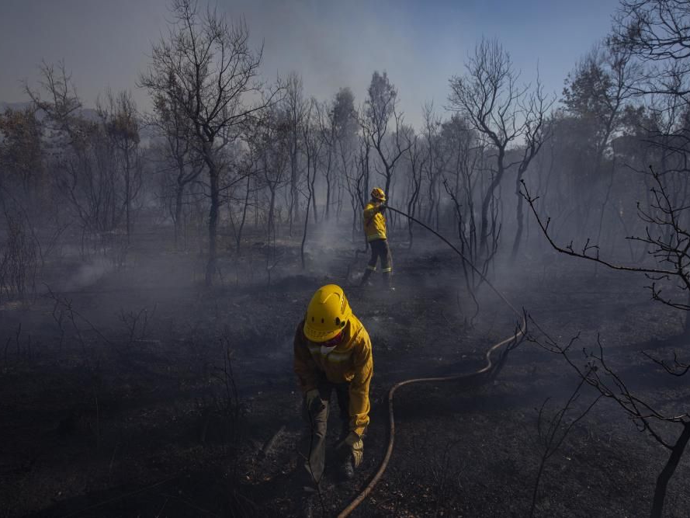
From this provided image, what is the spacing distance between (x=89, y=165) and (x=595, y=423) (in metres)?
17.3

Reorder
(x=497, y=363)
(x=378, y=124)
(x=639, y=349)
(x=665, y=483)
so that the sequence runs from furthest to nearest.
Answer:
(x=378, y=124) → (x=639, y=349) → (x=497, y=363) → (x=665, y=483)

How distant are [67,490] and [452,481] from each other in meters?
3.28

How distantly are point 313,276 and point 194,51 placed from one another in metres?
5.77

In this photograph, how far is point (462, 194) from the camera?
80.7 feet

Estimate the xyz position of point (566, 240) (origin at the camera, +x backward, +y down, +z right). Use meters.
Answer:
(-18.53, -0.87, 10.44)

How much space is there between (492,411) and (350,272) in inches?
277

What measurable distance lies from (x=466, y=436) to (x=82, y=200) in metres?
25.9

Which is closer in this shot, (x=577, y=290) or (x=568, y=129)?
(x=577, y=290)

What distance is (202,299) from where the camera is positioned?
27.5ft

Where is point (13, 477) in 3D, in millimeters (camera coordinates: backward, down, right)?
(-3364, 1883, -2861)

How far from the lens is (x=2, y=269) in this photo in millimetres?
8889

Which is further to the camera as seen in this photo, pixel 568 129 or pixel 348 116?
pixel 348 116

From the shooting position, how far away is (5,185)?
63.0 feet

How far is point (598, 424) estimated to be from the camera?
14.4 feet

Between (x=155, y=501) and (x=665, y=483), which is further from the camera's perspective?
(x=155, y=501)

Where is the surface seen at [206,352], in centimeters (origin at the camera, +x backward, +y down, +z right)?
(-597, 142, -211)

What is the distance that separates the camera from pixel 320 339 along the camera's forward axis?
10.2ft

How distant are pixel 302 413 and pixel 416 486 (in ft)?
3.98

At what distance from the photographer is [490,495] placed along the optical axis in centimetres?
337

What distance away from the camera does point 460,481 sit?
3515 millimetres

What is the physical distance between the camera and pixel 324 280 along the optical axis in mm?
9942

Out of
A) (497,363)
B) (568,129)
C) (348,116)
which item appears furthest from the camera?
(348,116)
